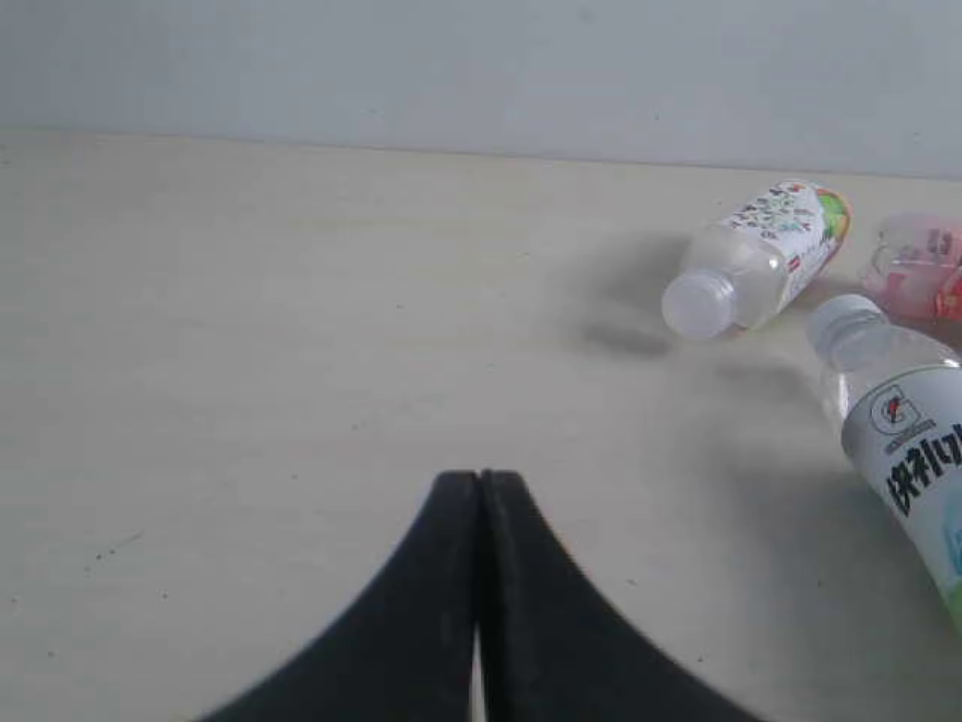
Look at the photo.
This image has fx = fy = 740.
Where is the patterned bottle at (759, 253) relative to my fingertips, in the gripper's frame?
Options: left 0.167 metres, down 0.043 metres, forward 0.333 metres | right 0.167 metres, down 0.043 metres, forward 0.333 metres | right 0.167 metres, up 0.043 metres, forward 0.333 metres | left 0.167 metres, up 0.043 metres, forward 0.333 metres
right 0.167 metres, down 0.043 metres, forward 0.333 metres
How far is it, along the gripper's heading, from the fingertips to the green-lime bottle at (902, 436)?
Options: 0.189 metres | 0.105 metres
0.189 metres
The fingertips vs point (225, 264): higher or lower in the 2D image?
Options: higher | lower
lower
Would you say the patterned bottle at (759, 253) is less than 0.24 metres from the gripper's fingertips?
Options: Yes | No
No
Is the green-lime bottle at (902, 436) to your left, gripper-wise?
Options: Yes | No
No
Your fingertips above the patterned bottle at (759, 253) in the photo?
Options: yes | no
no
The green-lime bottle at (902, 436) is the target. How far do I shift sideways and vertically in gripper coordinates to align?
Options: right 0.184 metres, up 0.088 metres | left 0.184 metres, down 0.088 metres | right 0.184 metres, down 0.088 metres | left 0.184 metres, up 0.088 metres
right 0.184 metres, down 0.088 metres
